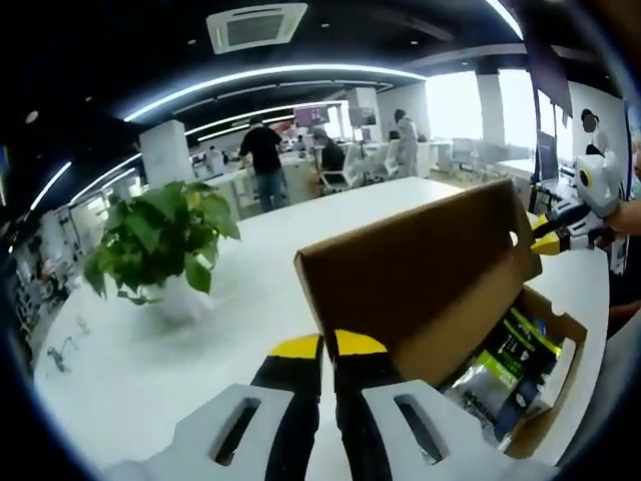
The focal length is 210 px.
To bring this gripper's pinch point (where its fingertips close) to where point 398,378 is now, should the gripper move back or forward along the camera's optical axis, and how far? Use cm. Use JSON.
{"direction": "back", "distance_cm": 6.2}

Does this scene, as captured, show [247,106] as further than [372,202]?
Yes

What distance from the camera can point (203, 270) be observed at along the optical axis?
0.994 feet

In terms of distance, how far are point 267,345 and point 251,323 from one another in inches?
2.73

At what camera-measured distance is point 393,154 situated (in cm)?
306.5

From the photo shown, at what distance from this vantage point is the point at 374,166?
3.076m

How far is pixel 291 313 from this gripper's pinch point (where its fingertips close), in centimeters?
28.3

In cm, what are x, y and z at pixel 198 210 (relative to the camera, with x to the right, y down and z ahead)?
(-25.1, -5.3, 35.2)

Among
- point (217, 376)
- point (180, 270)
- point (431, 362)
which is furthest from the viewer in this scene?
point (180, 270)

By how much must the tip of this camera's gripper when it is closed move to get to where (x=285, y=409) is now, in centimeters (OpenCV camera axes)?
(-1.0, 0.1, -7.7)

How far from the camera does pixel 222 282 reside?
1.647 ft

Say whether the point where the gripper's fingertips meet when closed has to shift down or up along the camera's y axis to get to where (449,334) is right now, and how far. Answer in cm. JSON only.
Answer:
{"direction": "down", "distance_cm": 3.5}

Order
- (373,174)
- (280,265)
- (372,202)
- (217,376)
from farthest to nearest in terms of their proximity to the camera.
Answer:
1. (373,174)
2. (372,202)
3. (280,265)
4. (217,376)

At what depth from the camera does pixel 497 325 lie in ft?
0.597

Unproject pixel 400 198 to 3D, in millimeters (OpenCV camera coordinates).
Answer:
(306, -170, 861)

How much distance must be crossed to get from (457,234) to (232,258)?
610mm

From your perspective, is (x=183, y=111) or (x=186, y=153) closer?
(x=183, y=111)

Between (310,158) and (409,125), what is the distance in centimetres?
175.9

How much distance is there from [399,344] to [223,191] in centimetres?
308.8

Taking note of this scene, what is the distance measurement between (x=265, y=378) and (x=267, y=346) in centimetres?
29.7

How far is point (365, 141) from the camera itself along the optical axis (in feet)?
11.839

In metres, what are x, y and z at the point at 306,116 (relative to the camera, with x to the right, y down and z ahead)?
(-0.340, -1.913, 2.926)

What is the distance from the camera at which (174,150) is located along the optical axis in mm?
3780

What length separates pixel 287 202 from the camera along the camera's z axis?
3.018 meters

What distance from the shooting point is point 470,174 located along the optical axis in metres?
3.702

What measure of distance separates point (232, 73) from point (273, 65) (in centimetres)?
79.2

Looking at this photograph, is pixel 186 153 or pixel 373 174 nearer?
pixel 373 174
